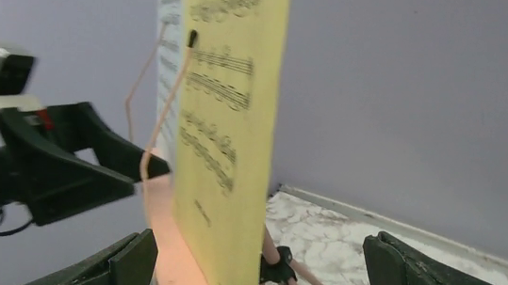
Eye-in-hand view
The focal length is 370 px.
Input: If I wanted my jaws lined up with the yellow sheet-music page, how far would I slide sideways (cm)?
Output: 2.0 cm left
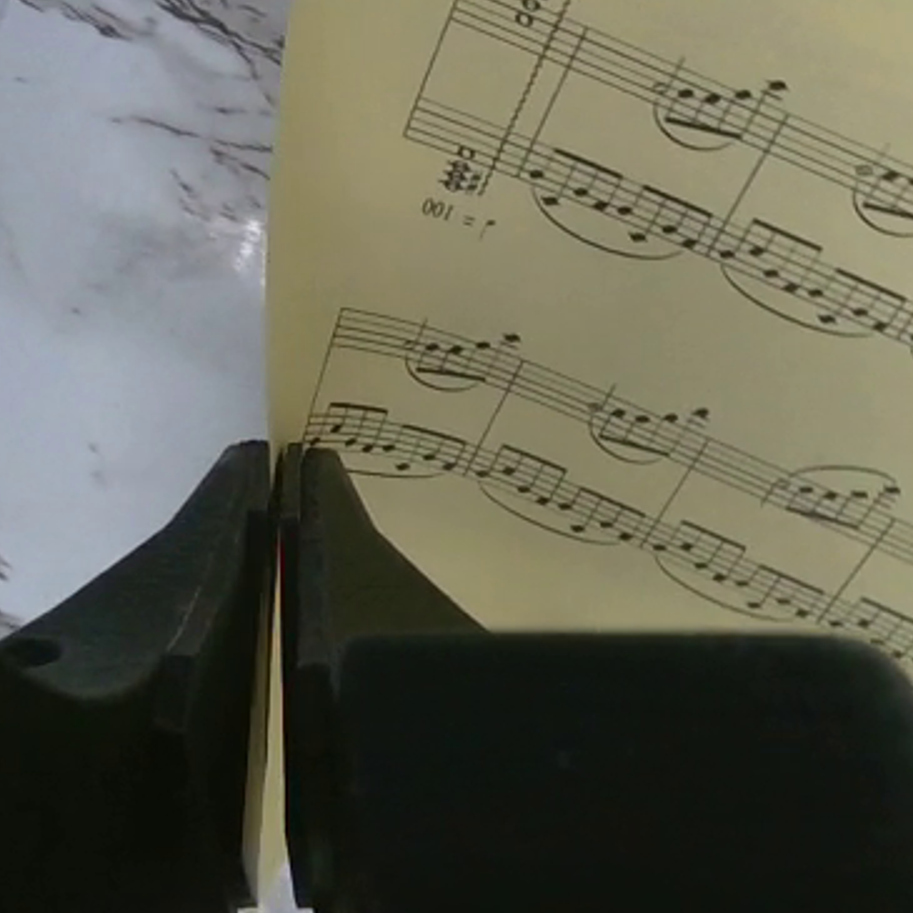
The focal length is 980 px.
Input: If I wanted my jaws lined up with the yellow page, how far would I slide sideways?
a) 6.2 cm right
b) 6.2 cm left
Output: a
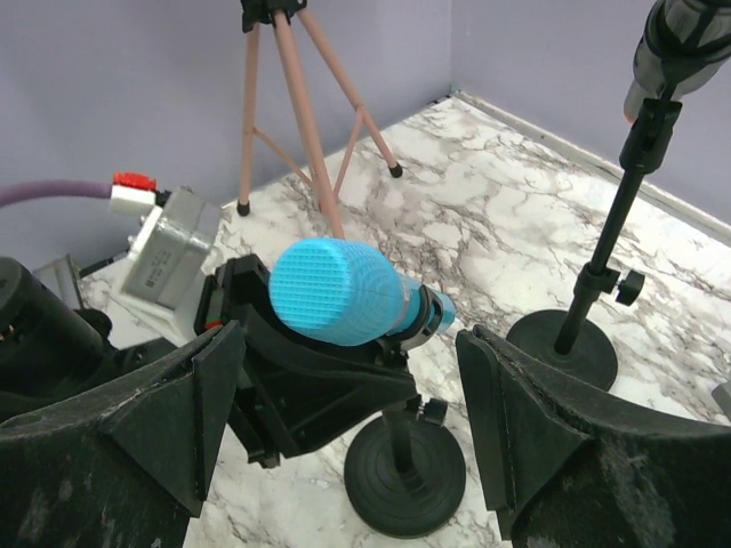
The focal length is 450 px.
Input: If I wanted my jaws lined up with the black mic pole located at (562, 339), how far would I slide sideways?
a) 19.8 cm left
b) 19.8 cm right
Output: b
